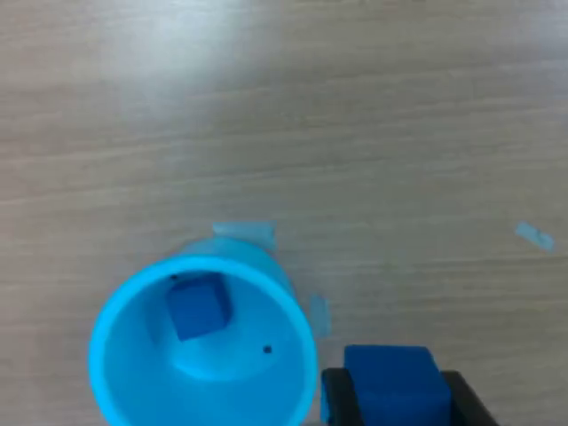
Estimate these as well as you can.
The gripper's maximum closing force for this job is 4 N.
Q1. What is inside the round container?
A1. A blue cube

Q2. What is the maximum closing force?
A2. The maximum closing force is 4 N.

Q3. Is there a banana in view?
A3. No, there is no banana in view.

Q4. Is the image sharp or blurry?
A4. Somewhat blurry

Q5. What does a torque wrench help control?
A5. It helps control how tightly a bolt or nut is fastened.

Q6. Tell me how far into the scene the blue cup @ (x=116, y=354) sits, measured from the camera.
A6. 25.4 cm

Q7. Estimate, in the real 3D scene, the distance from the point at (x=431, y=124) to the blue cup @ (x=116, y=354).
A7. 19.7 cm

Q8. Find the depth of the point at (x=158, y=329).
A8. 30.4 cm

